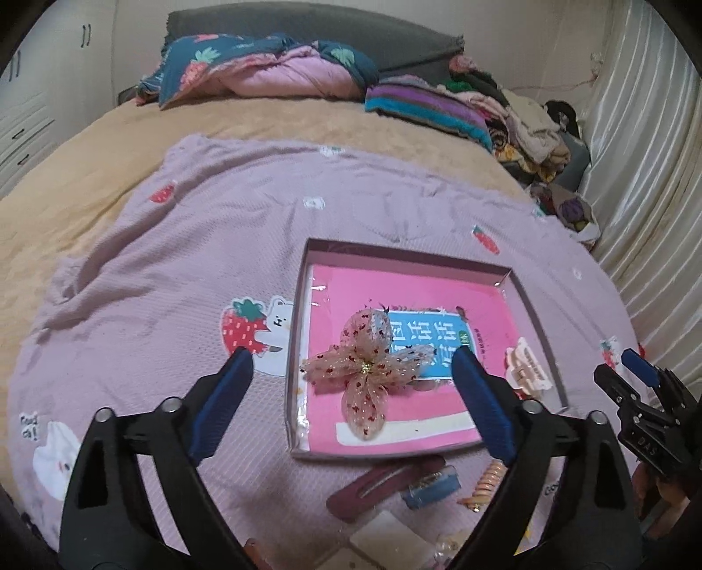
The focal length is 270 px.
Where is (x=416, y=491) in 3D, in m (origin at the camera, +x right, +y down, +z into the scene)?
(0.050, 0.163, 0.156)

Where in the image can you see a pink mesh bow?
(367,371)

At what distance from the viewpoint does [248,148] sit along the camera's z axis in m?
0.467

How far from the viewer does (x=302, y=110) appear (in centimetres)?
83.0

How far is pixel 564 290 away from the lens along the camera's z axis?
406 mm

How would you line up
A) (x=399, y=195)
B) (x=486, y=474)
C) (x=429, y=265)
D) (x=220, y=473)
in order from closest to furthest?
(x=220, y=473) → (x=486, y=474) → (x=429, y=265) → (x=399, y=195)

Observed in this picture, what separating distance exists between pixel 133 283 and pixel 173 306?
0.215 ft

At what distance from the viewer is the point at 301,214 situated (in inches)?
14.86

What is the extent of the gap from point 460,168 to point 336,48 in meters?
0.804

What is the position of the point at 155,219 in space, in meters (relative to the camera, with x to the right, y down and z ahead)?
(-0.276, -0.085, 0.302)

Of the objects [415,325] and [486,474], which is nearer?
[486,474]

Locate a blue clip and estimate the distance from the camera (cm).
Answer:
(432,485), 15.9 cm

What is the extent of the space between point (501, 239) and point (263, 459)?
52.1 centimetres

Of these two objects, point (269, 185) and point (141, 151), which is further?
point (141, 151)

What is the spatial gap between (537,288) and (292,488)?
0.457 m

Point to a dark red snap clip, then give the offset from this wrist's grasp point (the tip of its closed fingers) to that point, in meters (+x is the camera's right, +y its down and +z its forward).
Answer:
(377, 487), offset (0.021, 0.126, 0.032)

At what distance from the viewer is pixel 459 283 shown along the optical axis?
14.12 inches

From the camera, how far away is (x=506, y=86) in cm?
147.5

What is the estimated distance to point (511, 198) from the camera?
64.7cm

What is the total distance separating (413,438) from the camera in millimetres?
207

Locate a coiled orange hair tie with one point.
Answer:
(485, 485)
